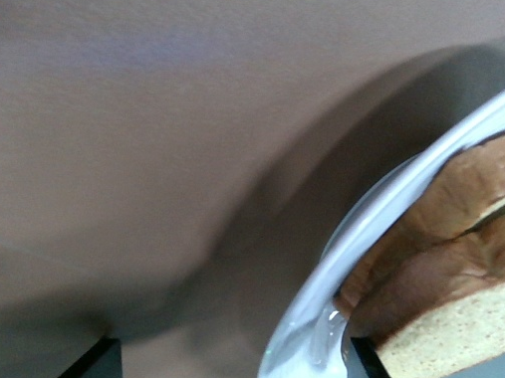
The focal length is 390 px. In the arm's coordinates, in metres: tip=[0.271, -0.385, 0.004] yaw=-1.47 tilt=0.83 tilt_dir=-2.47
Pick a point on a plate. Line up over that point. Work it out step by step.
Plate: at (312, 367)
Going straight down, the gripper lands at: (235, 357)
Error right in the picture ≈ 0.036 m
Error up in the picture ≈ -0.032 m
Picture right, in the arm's axes = (cos(yaw), sin(yaw)) = (cos(-1.47), sin(-1.47)) = (0.101, -0.995)
Picture up, in the arm's axes = (-sin(yaw), cos(yaw)) = (0.995, 0.101)
Move = error right × picture right + error up × picture up = 0.036 × (0.101, -0.995) + (-0.032) × (0.995, 0.101) = (-0.028, -0.039) m
Target = tip + move = (0.271, -0.385) + (-0.028, -0.039) = (0.243, -0.424) m
Length of the move = √((-0.028)² + (-0.039)²) = 0.048 m
Lined up to begin with (within 0.02 m)? 0.048 ≥ 0.02, so no
